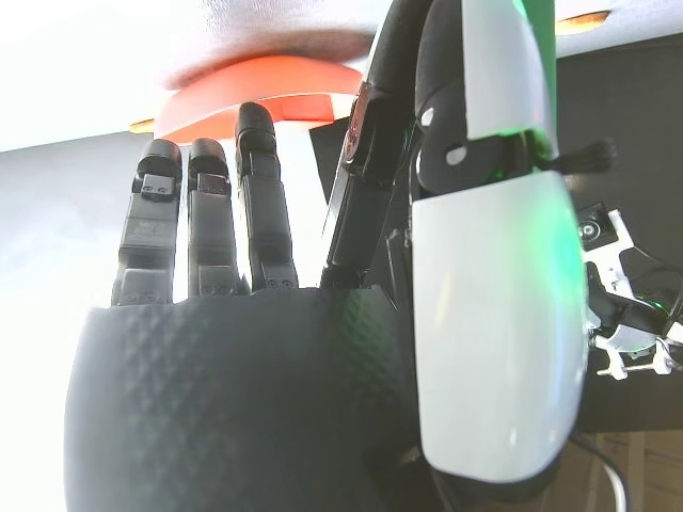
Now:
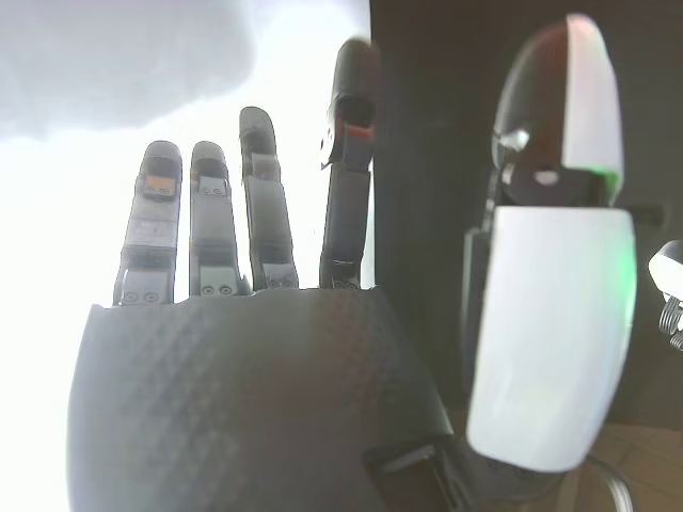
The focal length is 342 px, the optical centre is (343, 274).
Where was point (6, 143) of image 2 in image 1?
[69, 254]
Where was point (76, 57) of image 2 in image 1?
[107, 197]
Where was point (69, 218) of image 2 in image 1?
[107, 296]
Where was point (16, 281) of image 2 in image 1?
[75, 340]
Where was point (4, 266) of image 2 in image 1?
[68, 330]
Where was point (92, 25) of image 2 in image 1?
[115, 178]
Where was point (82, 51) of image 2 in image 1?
[110, 194]
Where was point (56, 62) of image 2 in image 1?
[95, 203]
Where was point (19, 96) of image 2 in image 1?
[76, 226]
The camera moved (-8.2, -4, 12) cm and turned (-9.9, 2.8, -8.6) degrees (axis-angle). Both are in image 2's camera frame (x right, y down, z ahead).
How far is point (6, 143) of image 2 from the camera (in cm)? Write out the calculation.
Same point in image 1: (69, 254)
Lens distortion: too large to triangulate
Depth by eye ≈ 20.4 cm
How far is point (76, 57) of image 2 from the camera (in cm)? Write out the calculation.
Same point in image 1: (107, 197)
Lens distortion: too large to triangulate
Depth by eye ≈ 21.8 cm
